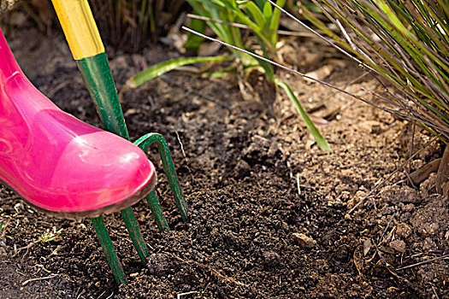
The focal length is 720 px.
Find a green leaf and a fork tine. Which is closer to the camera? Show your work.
Green leaf: at (167, 68), depth ~ 140.3 cm
Fork tine: at (166, 168), depth ~ 114.3 cm
Comparison: 114.3 < 140.3
Closer to the camera: fork tine
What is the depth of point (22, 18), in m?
1.652
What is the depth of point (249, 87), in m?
1.419
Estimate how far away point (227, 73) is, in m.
1.487
